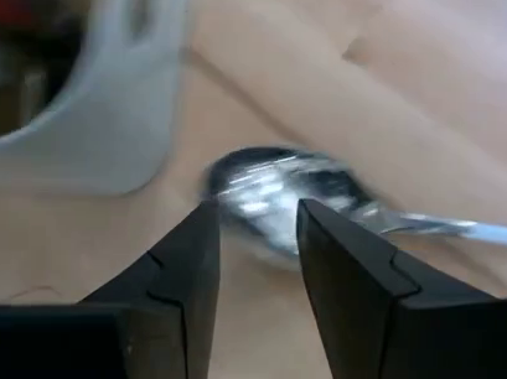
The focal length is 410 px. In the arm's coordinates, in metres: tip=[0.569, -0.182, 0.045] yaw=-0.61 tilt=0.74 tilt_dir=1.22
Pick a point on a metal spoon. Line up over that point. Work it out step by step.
Metal spoon: at (263, 176)
Spot straight below the gripper: (280, 240)
Gap right in the picture ≈ -0.005 m
Gap up in the picture ≈ 0.022 m
Picture right, in the arm's axes = (cos(yaw), sin(yaw)) = (cos(-0.61), sin(-0.61)) = (0.820, -0.573)
Picture up, in the arm's axes = (-sin(yaw), cos(yaw)) = (0.573, 0.820)
Move = gap right × picture right + gap up × picture up = -0.005 × (0.820, -0.573) + 0.022 × (0.573, 0.820) = (0.009, 0.021) m
Target = tip + move = (0.569, -0.182) + (0.009, 0.021) = (0.578, -0.161) m
Distance to move = √(0.009² + 0.021²) = 0.023 m
Lined up before the move (within 0.02 m)? 0.023 ≥ 0.02, so no
